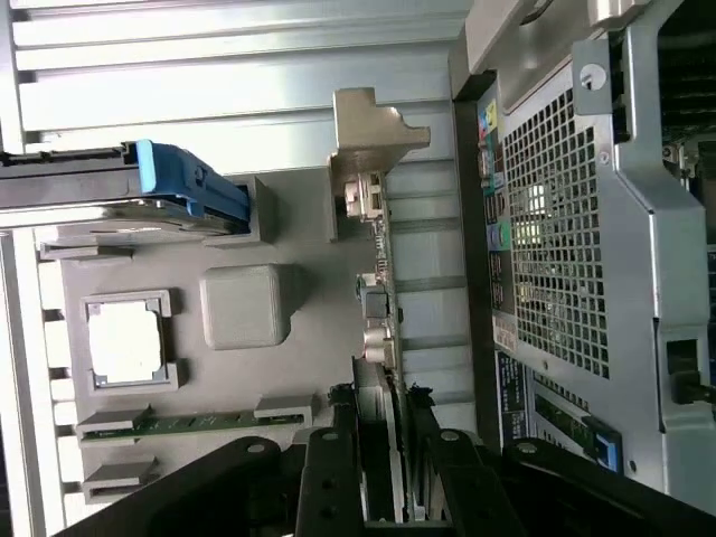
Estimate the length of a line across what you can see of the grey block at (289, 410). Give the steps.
Physical size ≈ 3.8 cm
Edges: (255, 410), (317, 410)
Size in pixels = 317 − 255 = 62 px
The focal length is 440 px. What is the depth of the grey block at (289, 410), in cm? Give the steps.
Distance from the camera = focal length × physical size / size in pixels = 440 × 3.8 / 62 = 27.0 cm
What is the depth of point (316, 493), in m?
0.08
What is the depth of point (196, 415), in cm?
28.7
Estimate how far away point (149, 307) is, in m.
0.27
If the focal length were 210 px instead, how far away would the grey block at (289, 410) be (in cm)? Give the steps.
Distance from the camera = focal length × physical size / size in pixels = 210 × 3.8 / 62 = 12.9 cm
